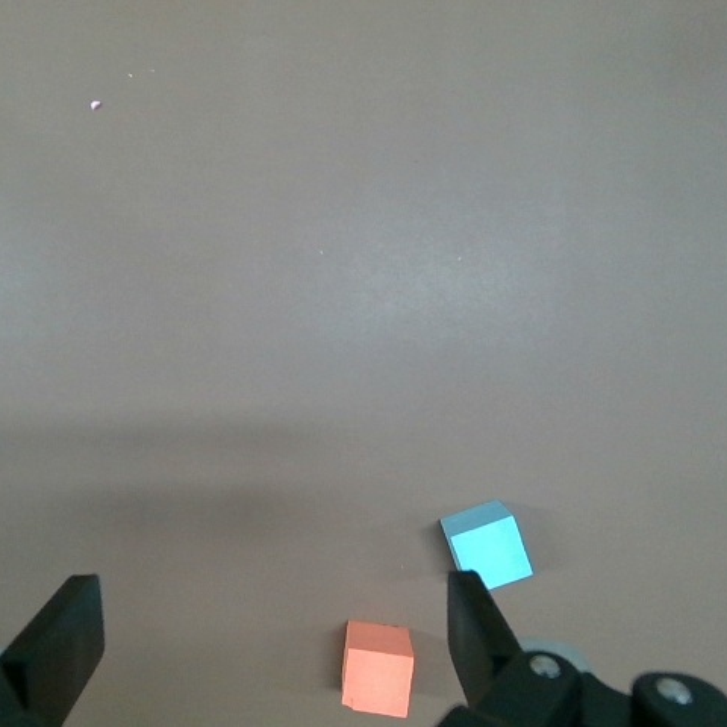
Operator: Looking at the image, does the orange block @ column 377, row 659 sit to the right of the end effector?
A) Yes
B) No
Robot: A
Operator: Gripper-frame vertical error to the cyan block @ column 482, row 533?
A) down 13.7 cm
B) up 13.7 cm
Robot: A
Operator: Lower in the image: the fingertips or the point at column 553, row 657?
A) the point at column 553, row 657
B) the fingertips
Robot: A
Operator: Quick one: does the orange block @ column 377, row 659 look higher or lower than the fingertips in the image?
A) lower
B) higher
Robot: A
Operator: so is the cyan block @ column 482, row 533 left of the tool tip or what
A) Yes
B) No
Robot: B
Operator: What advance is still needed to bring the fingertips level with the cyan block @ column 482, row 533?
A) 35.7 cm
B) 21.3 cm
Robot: A
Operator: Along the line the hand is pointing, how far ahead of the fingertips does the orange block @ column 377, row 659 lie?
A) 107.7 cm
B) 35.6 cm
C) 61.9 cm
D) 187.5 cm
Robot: B
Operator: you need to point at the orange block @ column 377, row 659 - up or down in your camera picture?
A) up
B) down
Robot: B
